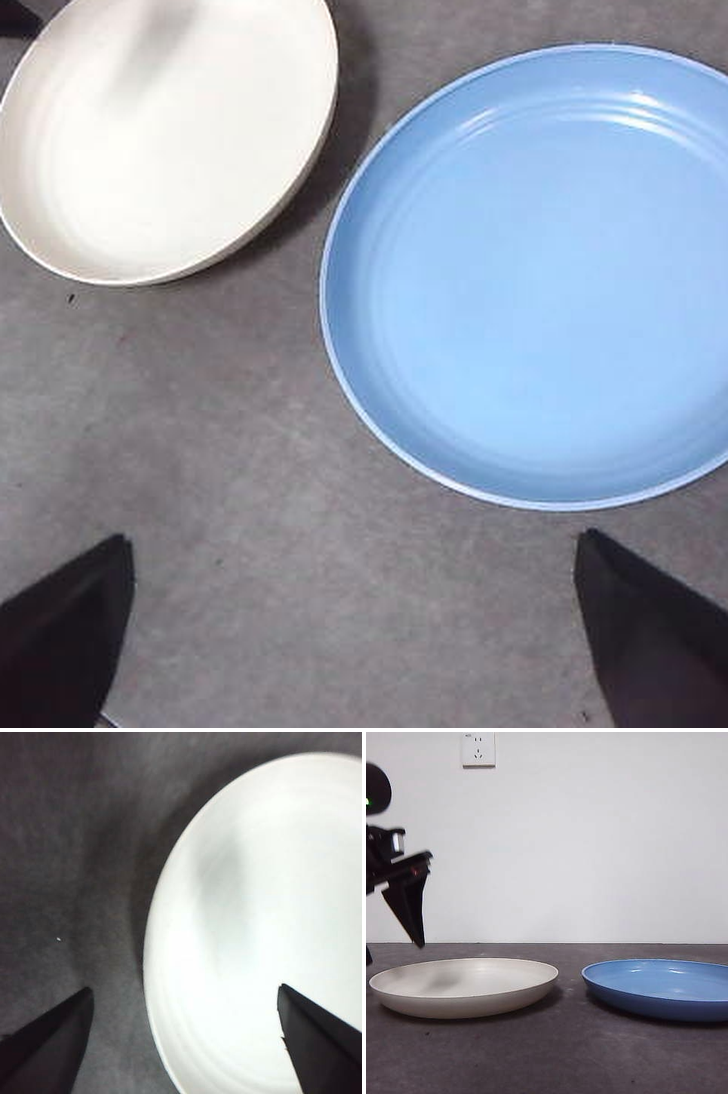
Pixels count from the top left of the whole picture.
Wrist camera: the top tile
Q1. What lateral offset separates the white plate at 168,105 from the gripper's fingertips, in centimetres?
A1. Left: 10.1 cm.

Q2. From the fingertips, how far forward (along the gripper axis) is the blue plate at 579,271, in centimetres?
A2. About 23.2 cm.

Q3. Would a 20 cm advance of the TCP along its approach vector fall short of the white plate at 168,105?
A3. Yes.

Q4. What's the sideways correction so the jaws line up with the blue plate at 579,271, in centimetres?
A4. Right: 9.5 cm.

